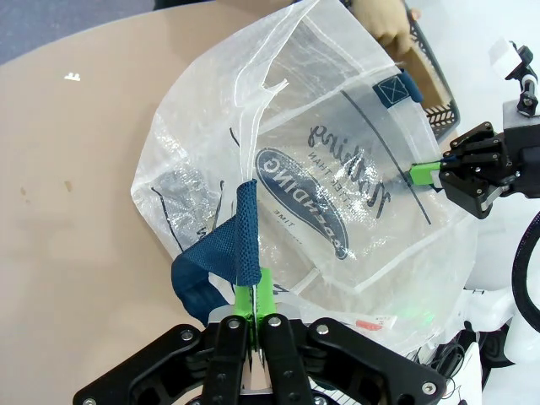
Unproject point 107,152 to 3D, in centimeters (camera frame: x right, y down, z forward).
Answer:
(-20.9, -8.2, 33.3)

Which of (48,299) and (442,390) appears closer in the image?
(442,390)

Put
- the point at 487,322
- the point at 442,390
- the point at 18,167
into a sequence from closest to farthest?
the point at 442,390
the point at 18,167
the point at 487,322

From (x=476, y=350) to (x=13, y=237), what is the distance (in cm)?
151.8

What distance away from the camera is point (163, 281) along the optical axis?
14.03 inches

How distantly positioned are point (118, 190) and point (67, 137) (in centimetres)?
9.9

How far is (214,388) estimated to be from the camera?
0.246ft

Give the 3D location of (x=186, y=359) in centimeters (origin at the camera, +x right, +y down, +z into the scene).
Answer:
(-3.1, 5.0, 9.7)

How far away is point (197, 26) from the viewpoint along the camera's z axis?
395mm

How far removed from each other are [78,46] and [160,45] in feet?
0.403

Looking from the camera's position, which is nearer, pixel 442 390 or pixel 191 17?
pixel 442 390

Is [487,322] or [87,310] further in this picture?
[487,322]

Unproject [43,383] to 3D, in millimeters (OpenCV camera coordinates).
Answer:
(-294, 208, 263)

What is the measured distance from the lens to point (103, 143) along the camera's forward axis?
1.084 feet

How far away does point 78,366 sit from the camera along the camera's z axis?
29.1 centimetres

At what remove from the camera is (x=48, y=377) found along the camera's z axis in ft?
0.879

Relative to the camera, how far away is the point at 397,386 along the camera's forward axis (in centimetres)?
7.5

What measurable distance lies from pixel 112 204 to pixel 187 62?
22.4cm

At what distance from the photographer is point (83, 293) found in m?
0.308

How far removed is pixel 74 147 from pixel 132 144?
0.077 m

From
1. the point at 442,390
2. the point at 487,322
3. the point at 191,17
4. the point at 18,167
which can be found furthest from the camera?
the point at 487,322

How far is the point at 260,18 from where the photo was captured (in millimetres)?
444

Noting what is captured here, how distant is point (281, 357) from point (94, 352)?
334mm
